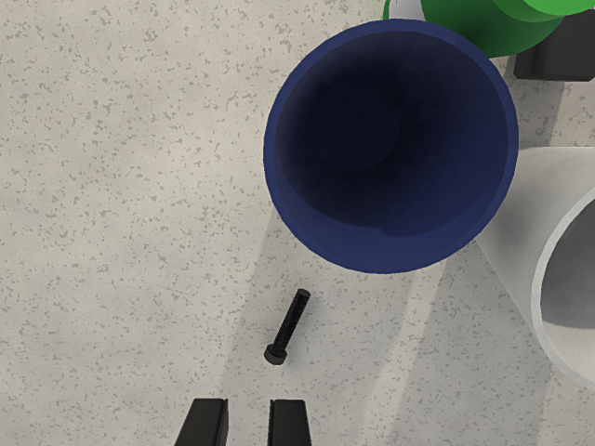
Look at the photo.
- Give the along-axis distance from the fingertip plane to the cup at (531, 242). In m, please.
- 0.041m
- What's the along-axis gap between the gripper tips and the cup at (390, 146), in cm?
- 12.6cm
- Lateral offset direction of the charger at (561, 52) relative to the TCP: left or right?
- Right
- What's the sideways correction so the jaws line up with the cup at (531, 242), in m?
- 0.091m to the right
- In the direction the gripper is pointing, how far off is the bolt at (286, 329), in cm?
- 11.8cm
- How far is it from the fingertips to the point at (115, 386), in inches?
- 7.2in
